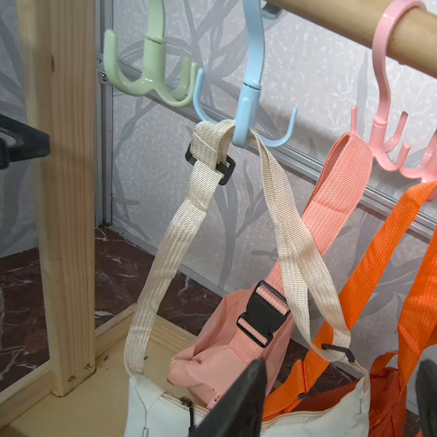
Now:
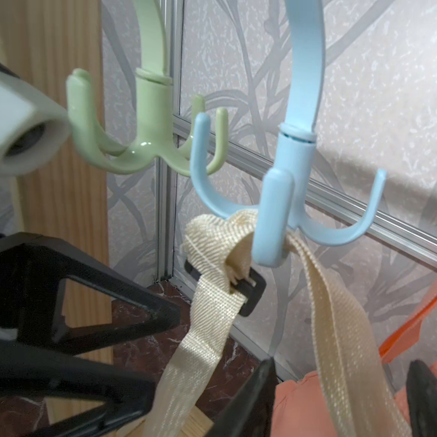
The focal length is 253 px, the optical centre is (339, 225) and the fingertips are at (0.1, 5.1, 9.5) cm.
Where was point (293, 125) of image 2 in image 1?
[249, 79]
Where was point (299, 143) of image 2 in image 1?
[252, 89]
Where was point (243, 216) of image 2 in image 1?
[227, 121]
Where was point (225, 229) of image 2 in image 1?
[219, 125]
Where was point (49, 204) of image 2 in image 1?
[57, 122]
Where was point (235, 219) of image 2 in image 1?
[223, 122]
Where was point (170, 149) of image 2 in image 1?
[161, 86]
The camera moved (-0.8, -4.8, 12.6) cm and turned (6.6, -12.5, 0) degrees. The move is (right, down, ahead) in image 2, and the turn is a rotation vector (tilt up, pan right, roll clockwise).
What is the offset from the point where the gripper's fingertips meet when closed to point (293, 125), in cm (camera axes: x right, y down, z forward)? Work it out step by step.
Same point in image 1: (249, 79)
Lens distortion: small, but non-square pixels can throw off triangulation
Depth by eye ≈ 8.3 cm
Right of the camera ≈ -1.5 cm
Down from the camera ≈ -3.1 cm
Offset = (right, down, depth) - fingertips = (-1.5, -3.1, 8.3) - (0.1, 5.1, 9.5) = (-1.6, -8.2, -1.2) cm
Would closing now pinch that exact spot? no
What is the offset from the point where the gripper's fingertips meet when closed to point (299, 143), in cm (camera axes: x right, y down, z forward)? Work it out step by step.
Same point in image 1: (252, 89)
Lens distortion: small, but non-square pixels can throw off triangulation
Depth by eye ≈ 8.2 cm
Right of the camera ≈ -1.3 cm
Down from the camera ≈ -2.5 cm
Offset = (right, down, depth) - fingertips = (-1.3, -2.5, 8.2) - (0.1, 5.1, 9.5) = (-1.4, -7.6, -1.3) cm
Would closing now pinch that exact spot? no
